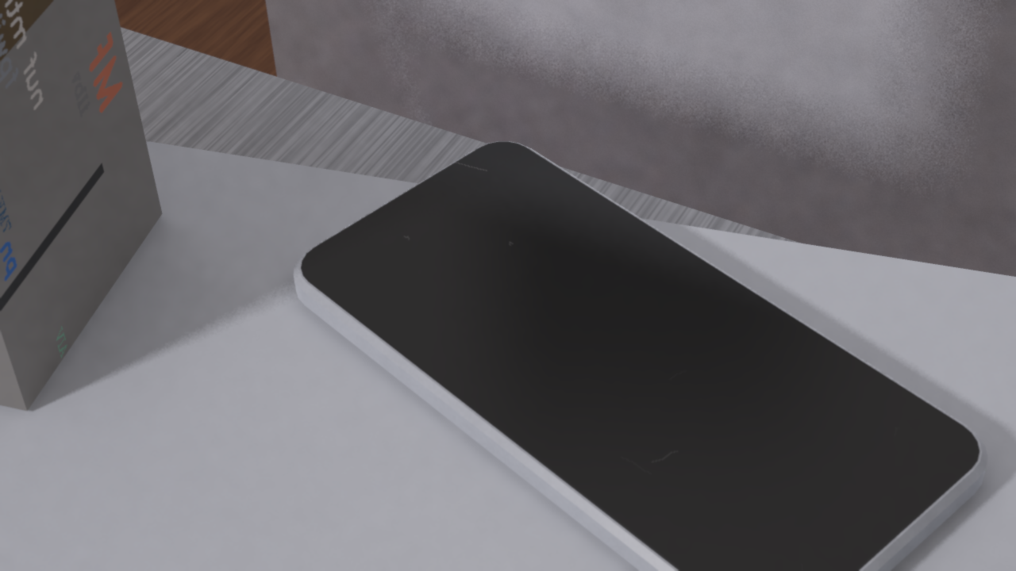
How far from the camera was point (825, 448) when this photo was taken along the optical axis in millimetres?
362

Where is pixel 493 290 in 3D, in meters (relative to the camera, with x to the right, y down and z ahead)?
(-0.004, 0.001, 0.402)

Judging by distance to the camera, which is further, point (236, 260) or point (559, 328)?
point (236, 260)

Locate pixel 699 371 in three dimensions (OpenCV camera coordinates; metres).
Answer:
(0.043, 0.019, 0.380)

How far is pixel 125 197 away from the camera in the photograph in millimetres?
416

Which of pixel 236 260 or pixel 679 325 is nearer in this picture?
pixel 679 325

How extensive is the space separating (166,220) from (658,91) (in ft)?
1.456

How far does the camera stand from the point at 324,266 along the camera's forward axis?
41.0 cm

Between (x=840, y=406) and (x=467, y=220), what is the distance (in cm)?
10.6

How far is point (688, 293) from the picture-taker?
0.399 metres

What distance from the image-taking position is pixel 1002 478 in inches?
14.39

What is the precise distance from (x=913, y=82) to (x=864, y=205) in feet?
0.261

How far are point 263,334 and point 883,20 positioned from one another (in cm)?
43.3

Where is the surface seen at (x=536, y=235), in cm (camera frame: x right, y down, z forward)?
(0.7, -1.2, 41.6)

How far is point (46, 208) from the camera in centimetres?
37.9

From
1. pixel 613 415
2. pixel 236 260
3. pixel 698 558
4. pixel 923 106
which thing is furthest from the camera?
pixel 923 106

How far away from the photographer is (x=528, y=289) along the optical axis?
40.1cm

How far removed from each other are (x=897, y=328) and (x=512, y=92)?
0.512 meters

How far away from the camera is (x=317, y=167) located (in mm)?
450

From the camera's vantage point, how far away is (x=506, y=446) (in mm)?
367

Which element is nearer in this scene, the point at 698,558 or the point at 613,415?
the point at 698,558

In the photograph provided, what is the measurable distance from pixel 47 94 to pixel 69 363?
0.067 m

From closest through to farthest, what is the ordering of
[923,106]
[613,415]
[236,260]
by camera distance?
[613,415] < [236,260] < [923,106]
